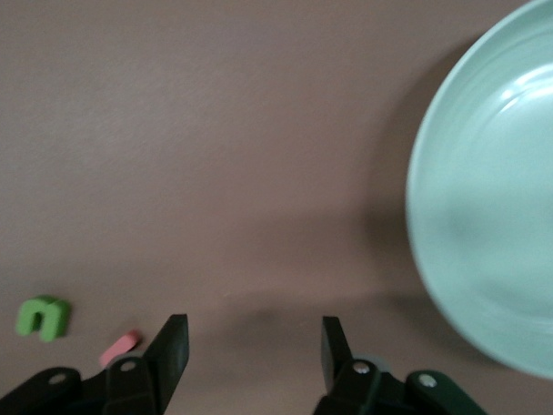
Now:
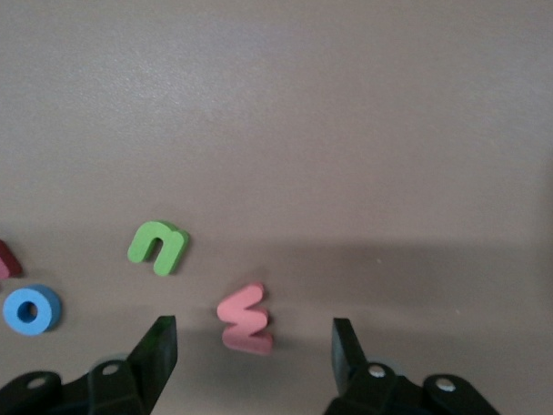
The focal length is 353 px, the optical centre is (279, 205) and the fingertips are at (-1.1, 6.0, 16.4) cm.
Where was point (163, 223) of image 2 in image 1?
[40, 299]
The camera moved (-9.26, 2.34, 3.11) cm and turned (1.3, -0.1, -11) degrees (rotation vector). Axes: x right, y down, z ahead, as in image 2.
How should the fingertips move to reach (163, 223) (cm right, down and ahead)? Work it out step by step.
In image 1: (40, 299)
Lens distortion: small
Without the rotation = (40, 299) rotated by (-1.3, 0.1, 11) degrees = (25, 260)
Disparity in x = 25 − 163 = -138 px
Pixels from centre = 25 − 279 = -254 px
Depth = (focal length × move right − pixels from centre × move ahead) ÷ disparity = (353 × (-9.26) − (-254) × 3.11) ÷ (-138) = (-3268.78 − (-789.94)) ÷ (-138) = -2478.84 ÷ (-138) = 18.0 cm
Right of the camera = (x − centre x) × depth ÷ focal length = (163 − 279) × 18.0 ÷ 353 = -5.9 cm
Down from the camera = (y − centre y) × depth ÷ focal length = (223 − 205) × 18.0 ÷ 353 = 0.9 cm
From the fingertips = (right, down, depth) − fingertips = (-5.9, 0.9, 18.0) − (-1.1, 6.0, 16.4) = (-4.8, -5.1, 1.6) cm
Would the fingertips close on that exact spot? no
